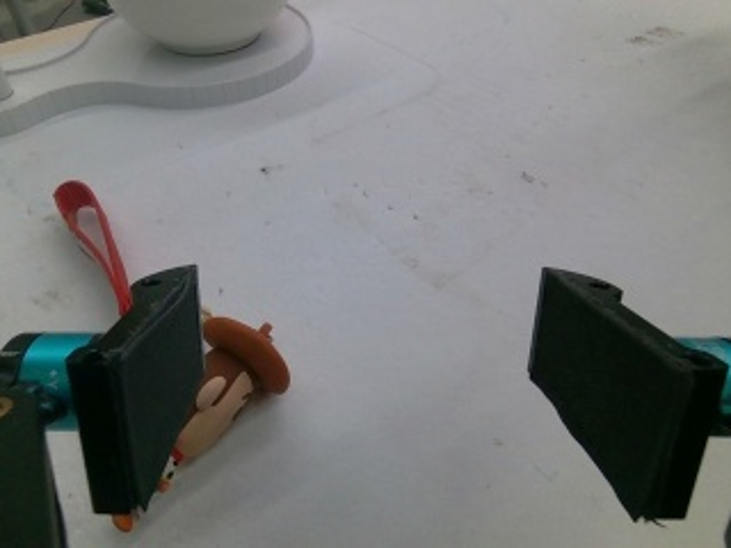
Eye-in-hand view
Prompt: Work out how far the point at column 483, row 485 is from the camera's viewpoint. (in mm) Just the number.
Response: 169

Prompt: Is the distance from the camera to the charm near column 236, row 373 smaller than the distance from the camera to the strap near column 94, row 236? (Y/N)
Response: Y

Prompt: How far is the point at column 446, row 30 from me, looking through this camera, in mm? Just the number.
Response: 410

